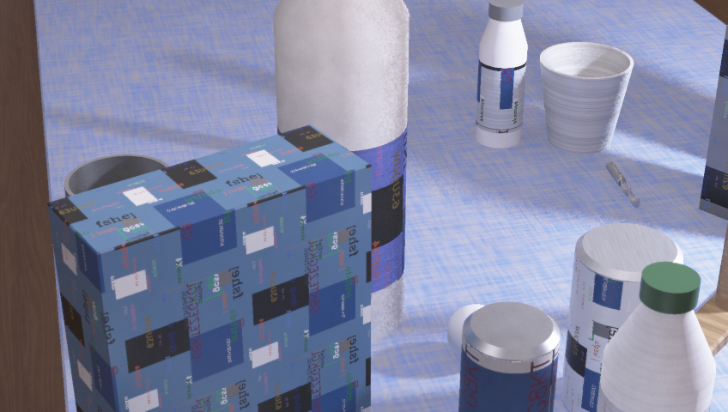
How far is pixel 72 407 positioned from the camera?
841mm

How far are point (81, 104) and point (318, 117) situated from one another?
19.78 inches

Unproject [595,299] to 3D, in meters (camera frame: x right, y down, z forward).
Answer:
(0.141, 0.057, 0.775)

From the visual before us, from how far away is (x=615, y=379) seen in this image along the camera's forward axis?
67.0 cm

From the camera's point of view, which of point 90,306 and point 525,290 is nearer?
point 90,306

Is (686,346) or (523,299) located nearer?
(686,346)

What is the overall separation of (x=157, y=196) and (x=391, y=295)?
0.904 ft

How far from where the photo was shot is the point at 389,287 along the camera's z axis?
892 mm

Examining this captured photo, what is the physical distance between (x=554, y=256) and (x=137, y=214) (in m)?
0.447

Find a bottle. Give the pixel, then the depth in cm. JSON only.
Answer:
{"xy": [659, 349], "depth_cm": 65.5}

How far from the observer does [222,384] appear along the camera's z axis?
69.7cm

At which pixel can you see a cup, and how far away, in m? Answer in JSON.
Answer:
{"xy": [583, 99], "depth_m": 1.119}

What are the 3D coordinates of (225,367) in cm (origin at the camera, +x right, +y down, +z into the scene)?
(-7.6, 8.8, 69.3)

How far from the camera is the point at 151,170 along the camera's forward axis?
3.141ft

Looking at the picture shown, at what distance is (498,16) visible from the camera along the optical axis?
3.647 ft

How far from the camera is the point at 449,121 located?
1.215m

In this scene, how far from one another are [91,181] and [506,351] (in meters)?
0.409

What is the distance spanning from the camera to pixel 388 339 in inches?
35.71

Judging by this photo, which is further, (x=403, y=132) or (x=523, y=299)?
(x=523, y=299)
